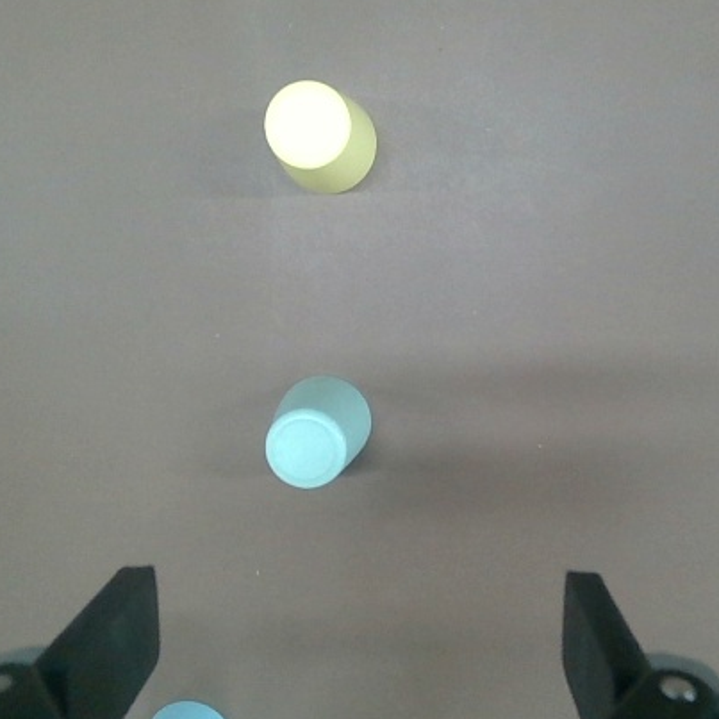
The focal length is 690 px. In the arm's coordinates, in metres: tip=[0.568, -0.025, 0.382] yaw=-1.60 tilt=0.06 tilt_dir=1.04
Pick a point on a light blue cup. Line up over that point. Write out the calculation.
Light blue cup: at (323, 421)
Going straight down, the gripper lands at: (421, 369)
Offset right in the picture ≈ -0.064 m
Offset up in the picture ≈ -0.025 m
Picture right, in the arm's axes = (cos(yaw), sin(yaw)) = (cos(-1.60), sin(-1.60)) = (-0.029, -1.000)
Picture up, in the arm's axes = (-sin(yaw), cos(yaw)) = (1.000, -0.029)
Move = offset right × picture right + offset up × picture up = -0.064 × (-0.029, -1.000) + (-0.025) × (1.000, -0.029) = (-0.023, 0.065) m
Target = tip + move = (0.568, -0.025) + (-0.023, 0.065) = (0.545, 0.040) m
Length of the move = √((-0.023)² + 0.065²) = 0.069 m
Lined up before the move (within 0.02 m)? 0.069 ≥ 0.02, so no
